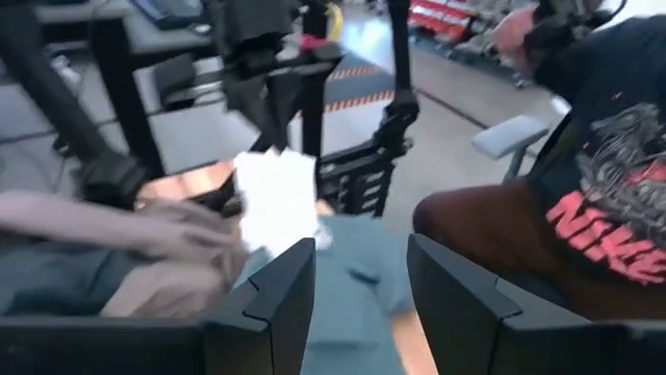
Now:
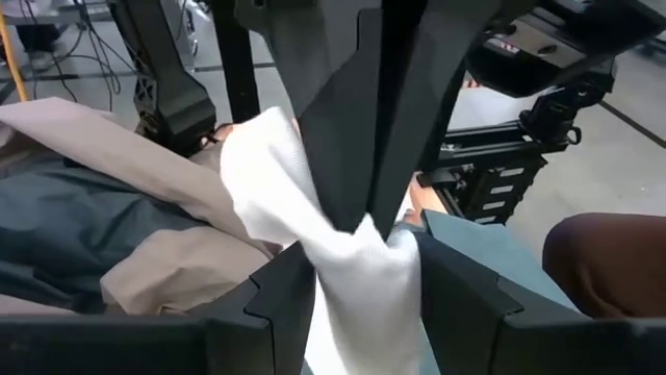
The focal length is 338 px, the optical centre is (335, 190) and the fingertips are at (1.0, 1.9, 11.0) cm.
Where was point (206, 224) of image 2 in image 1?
[164, 258]
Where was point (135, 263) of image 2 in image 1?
[123, 293]
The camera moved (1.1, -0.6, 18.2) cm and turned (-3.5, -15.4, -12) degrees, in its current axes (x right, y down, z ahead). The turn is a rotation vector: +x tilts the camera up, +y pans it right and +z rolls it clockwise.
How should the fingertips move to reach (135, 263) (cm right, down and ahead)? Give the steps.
In image 1: (123, 293)
Lens distortion: small
Corrected for the turn = (123, 293) rotated by (3.5, 15.4, 12) degrees = (223, 229)
Shift in x = 223 − 135 = 88 px
Pixels from centre = 223 − 335 = -112 px
Depth = (focal length × move right − pixels from centre × move ahead) ÷ shift = (338 × 1.1 − (-112) × 18.2) ÷ 88 = (371.8 − (-2038.4)) ÷ 88 = 2410.2 ÷ 88 = 27.4 cm
Right of the camera ≈ -16.4 cm
Down from the camera ≈ 6.0 cm
From the fingertips = (right, down, depth) − fingertips = (-16.4, 6.0, 27.4) − (1.0, 1.9, 11.0) = (-17.4, 4.1, 16.4) cm
Between the fingers? no
